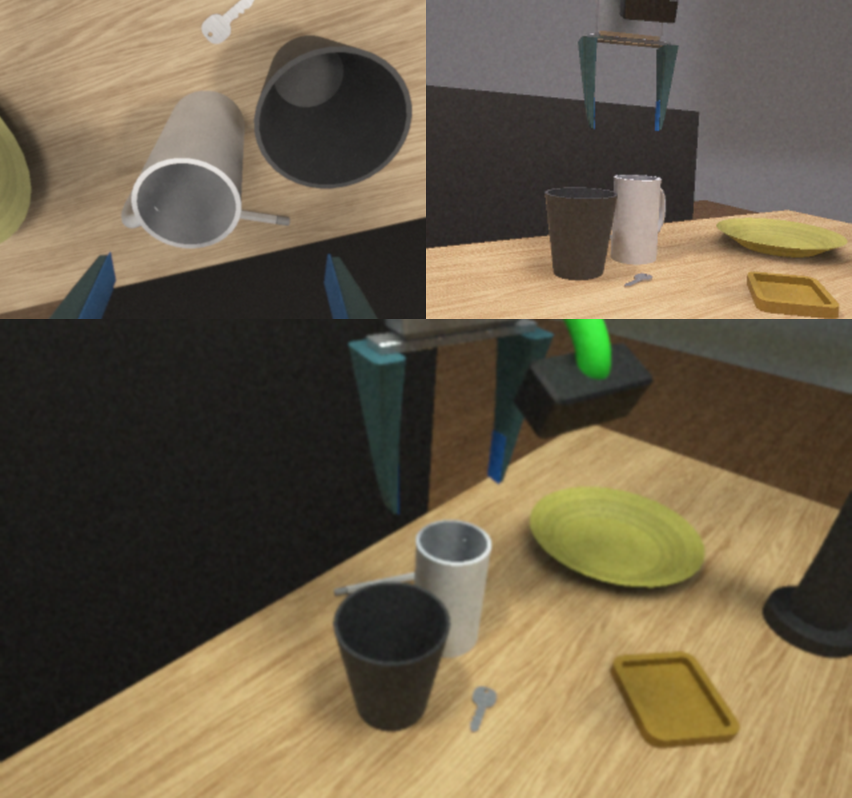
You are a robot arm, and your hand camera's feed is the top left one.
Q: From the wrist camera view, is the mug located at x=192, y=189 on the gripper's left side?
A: Yes
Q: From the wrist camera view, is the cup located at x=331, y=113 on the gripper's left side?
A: No
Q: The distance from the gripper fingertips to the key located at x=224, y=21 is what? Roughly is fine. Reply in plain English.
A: From the end effector fingertips to the key located at x=224, y=21 it is 19 centimetres.
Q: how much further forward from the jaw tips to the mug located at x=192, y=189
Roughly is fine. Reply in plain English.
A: Counting only the direction the gripper points, the mug located at x=192, y=189 is ahead of the jaw tips by 12 centimetres.
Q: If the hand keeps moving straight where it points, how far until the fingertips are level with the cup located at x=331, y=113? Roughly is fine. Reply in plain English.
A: To be level with the cup located at x=331, y=113, the gripper must still advance 15 centimetres.
